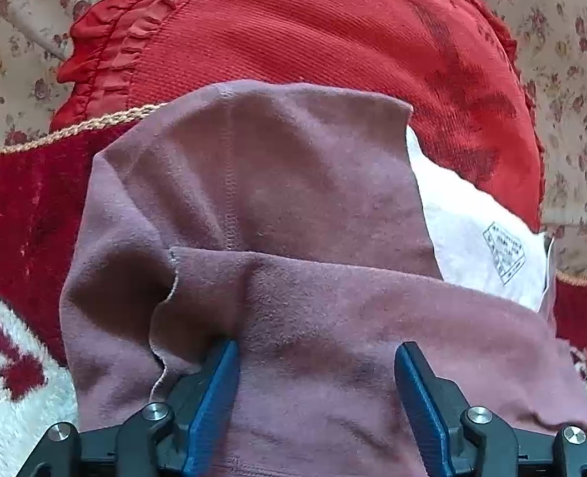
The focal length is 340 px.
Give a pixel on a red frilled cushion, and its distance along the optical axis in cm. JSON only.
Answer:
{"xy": [320, 26], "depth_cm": 15.7}

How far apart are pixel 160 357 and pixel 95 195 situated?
2.31 inches

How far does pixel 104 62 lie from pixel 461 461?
9.68 inches

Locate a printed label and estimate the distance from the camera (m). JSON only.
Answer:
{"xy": [507, 254], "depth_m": 0.180}

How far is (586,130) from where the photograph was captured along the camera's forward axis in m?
0.38

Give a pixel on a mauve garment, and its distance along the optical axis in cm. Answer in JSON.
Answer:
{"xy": [320, 237], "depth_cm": 13.3}

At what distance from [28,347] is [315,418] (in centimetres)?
12.1

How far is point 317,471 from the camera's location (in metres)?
0.10

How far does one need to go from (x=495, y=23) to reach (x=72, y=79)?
1.088ft

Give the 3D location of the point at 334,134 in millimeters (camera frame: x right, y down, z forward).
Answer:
(17, -44, 139)

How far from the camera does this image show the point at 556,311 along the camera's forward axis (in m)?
0.32

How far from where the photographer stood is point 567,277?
35.1 centimetres

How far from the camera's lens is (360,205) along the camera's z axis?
0.14 m

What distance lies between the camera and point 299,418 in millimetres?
109

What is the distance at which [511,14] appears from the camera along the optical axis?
10.84 inches

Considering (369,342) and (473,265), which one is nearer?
(369,342)

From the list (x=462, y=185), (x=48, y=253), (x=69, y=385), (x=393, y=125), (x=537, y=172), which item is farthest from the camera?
(x=537, y=172)

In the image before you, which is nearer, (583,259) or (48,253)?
(48,253)

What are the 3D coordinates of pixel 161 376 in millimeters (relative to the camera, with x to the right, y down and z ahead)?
(-41, 42, 94)

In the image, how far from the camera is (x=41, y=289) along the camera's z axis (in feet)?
0.39
